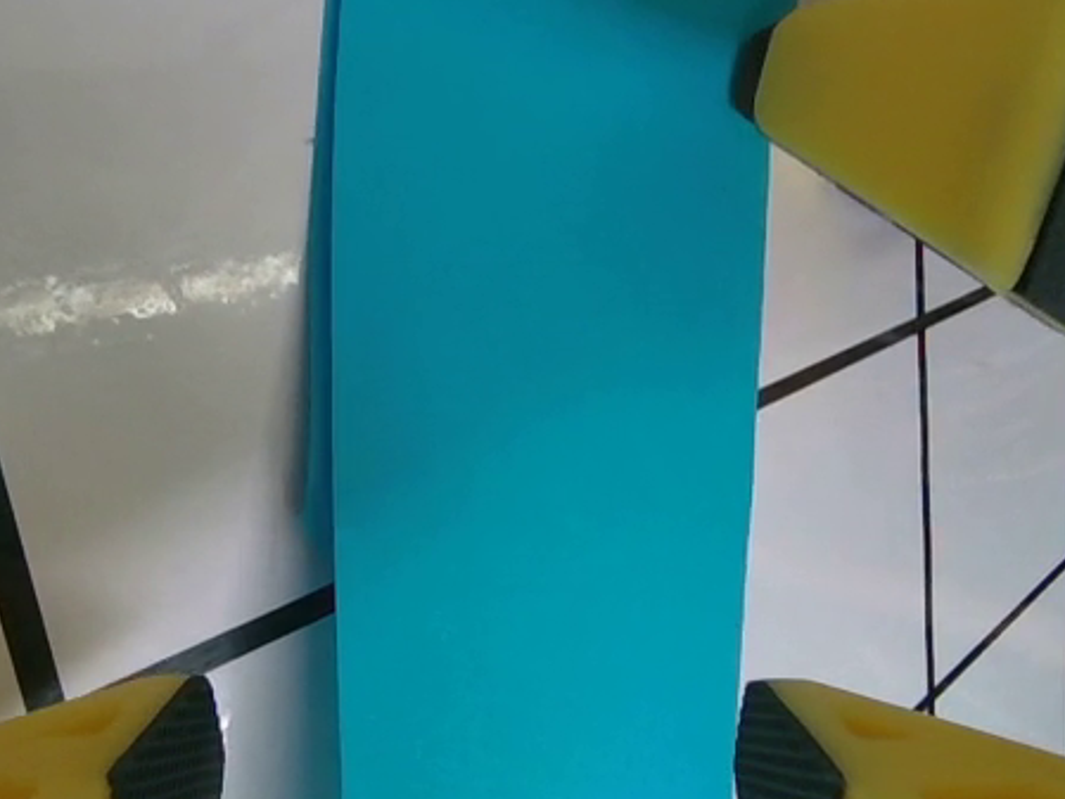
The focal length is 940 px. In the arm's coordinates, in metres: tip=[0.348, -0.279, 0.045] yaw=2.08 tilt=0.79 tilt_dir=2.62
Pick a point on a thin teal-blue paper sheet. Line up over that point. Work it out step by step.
Thin teal-blue paper sheet: at (534, 280)
Where the gripper would land: (300, 630)
Error right in the image ≈ 0.039 m
Error up in the image ≈ 0.045 m
Image right, in the arm's axes = (cos(yaw), sin(yaw)) = (cos(2.08), sin(2.08)) = (-0.487, 0.873)
Image up, in the arm's axes = (-sin(yaw), cos(yaw)) = (-0.873, -0.487)
Move = error right × image right + error up × image up = 0.039 × (-0.487, 0.873) + 0.045 × (-0.873, -0.487) = (-0.058, 0.012) m
New position = tip + move = (0.348, -0.279) + (-0.058, 0.012) = (0.290, -0.267) m
Distance to move = √((-0.058)² + 0.012²) = 0.059 m
Lined up before the move (within 0.02 m)? 0.059 ≥ 0.02, so no
